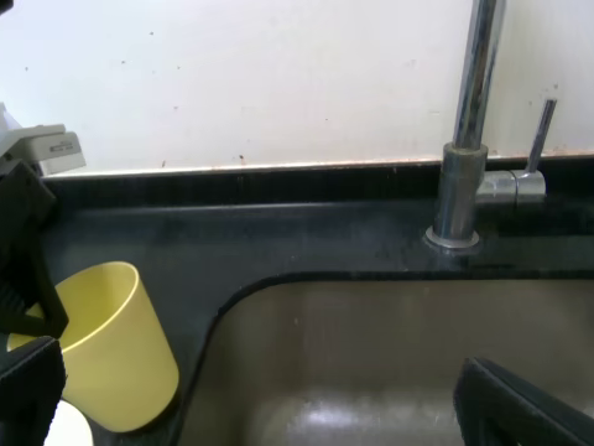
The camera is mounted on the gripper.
The point at 472,93 lies at roughly 36.2cm from the camera.
Of the point at 510,125 and the point at 208,367, the more distant from the viewpoint is the point at 510,125.
Out of the point at 404,82 and the point at 5,418, closest to the camera is the point at 5,418.
